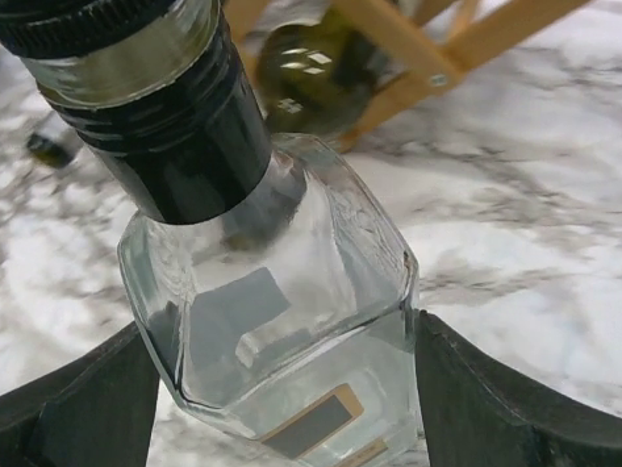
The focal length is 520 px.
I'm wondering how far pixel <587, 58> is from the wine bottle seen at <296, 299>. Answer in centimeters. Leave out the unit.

38.3

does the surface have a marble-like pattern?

yes, it does

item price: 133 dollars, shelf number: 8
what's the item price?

133 dollars

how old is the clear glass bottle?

can't tell from the photo

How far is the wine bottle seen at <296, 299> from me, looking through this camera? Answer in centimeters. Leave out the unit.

11.1

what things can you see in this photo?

a clear glass bottle, dark gripper fingers, a wooden rack, a greenish bottle, a marbled surface

